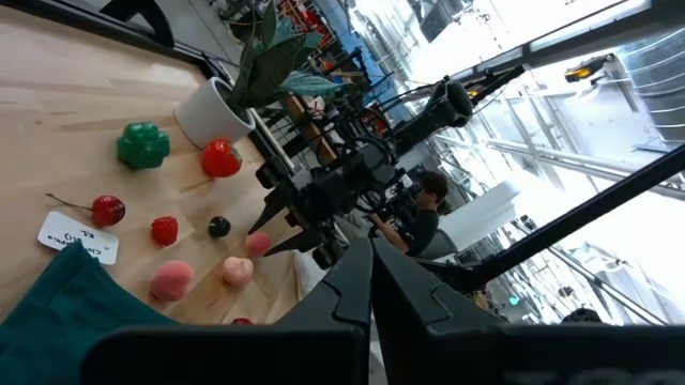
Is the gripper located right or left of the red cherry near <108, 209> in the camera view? right
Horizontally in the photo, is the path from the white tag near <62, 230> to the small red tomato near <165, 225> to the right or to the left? right
